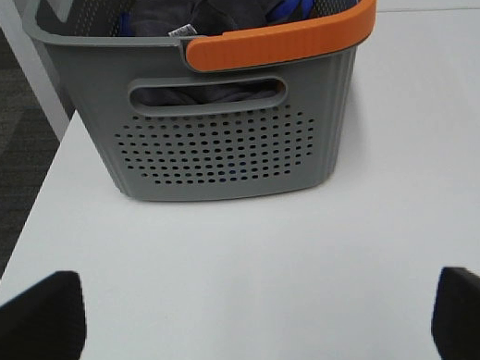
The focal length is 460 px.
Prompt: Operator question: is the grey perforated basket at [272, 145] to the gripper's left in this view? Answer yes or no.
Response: No.

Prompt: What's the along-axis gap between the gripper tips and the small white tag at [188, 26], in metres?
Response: 0.405 m.

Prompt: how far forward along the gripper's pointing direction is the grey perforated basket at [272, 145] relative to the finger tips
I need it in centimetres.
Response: 28.2 cm.

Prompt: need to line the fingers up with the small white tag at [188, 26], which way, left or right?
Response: Left.

